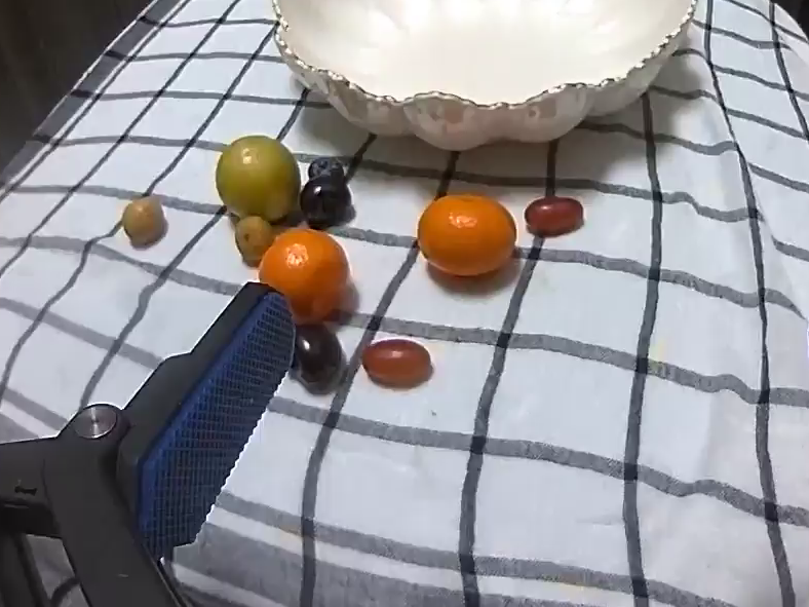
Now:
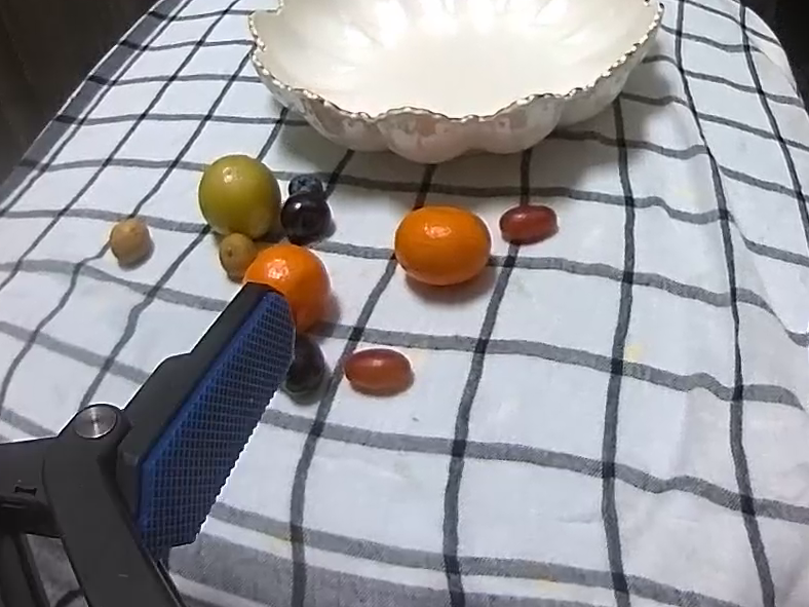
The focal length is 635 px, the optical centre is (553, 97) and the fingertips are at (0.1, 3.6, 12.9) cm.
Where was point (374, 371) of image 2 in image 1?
[392, 363]
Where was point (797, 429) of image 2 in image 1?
out of view
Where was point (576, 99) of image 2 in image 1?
[608, 90]
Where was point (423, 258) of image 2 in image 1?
[446, 247]
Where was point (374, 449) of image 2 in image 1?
[390, 442]
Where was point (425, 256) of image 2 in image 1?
[449, 245]
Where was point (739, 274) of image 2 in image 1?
[767, 275]
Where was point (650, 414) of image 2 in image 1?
[674, 415]
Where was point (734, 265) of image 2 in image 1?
[762, 265]
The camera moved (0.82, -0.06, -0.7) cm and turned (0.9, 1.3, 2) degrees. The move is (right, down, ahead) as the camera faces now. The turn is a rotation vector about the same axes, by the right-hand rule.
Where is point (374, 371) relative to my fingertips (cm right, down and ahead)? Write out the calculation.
Same point in image 1: (392, 363)
Lens distortion: too large to triangulate
Estimated depth: about 24.7 cm
Right of the camera: about -7.7 cm
Down from the camera: about 11.8 cm
From the fingertips = (right, down, depth) - fingertips = (-7.7, 11.8, 24.7) - (0.1, 3.6, 12.9) = (-7.8, 8.2, 11.8) cm
Between the fingers? no
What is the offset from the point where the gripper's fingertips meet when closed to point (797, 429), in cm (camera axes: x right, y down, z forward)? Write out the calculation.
Same point in image 1: out of view, so can't triangulate
Estimated depth: about 21.2 cm
Right of the camera: about 9.6 cm
Down from the camera: about 13.1 cm
From the fingertips = (right, down, depth) - fingertips = (9.6, 13.1, 21.2) - (0.1, 3.6, 12.9) = (9.5, 9.5, 8.3) cm
Between the fingers? no
